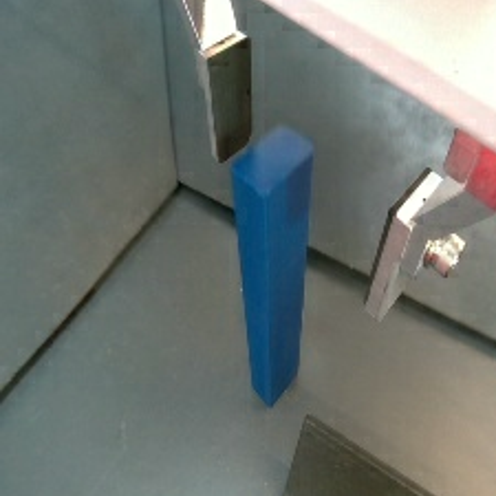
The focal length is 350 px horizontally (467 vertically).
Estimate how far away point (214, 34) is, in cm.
13.9
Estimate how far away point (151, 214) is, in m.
0.345
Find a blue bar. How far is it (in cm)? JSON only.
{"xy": [274, 179], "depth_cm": 13.9}
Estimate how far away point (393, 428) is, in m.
0.242
